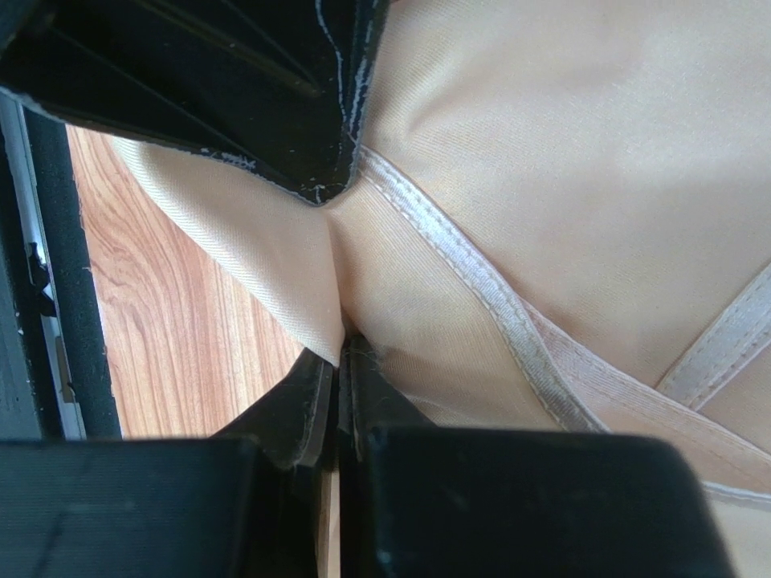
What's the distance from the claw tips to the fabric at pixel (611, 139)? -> My estimate: 8.8 centimetres.
